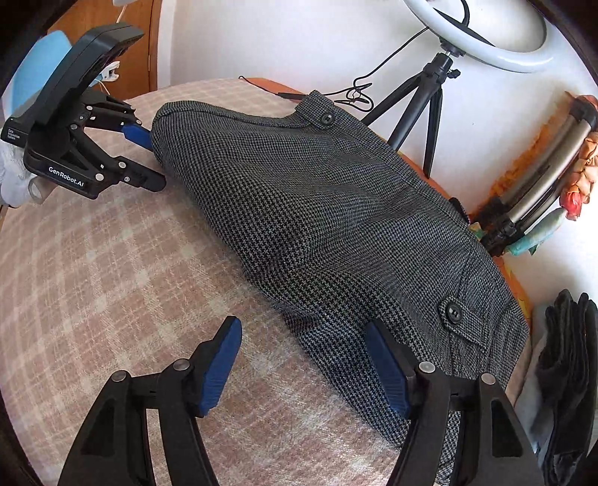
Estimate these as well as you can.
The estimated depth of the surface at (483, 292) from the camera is 17.0cm.
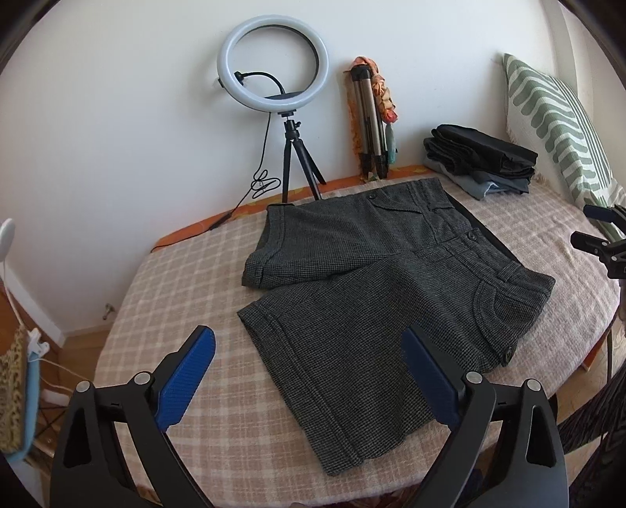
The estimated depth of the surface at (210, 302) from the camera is 37.1cm.
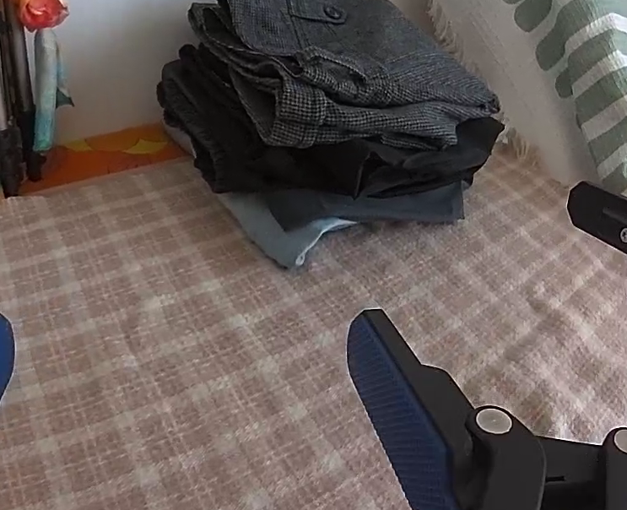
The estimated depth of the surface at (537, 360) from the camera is 36.1cm.
